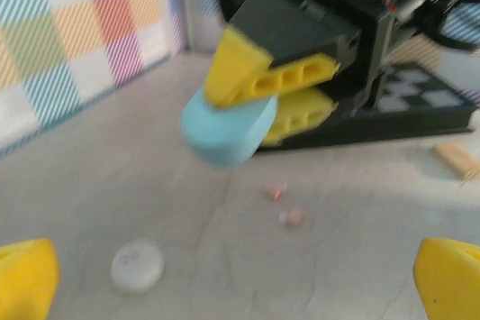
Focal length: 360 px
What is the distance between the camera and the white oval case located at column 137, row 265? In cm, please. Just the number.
33
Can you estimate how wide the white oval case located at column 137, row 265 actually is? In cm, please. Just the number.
5
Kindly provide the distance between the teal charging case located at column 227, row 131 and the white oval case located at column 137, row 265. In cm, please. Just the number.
22
